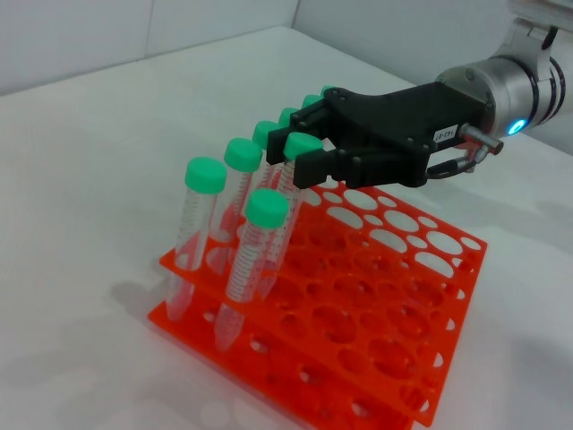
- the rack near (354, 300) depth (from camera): 339 millimeters
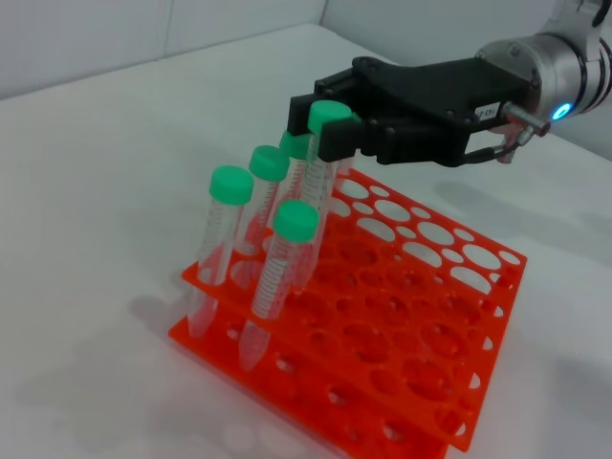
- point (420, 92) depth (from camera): 322 millimeters
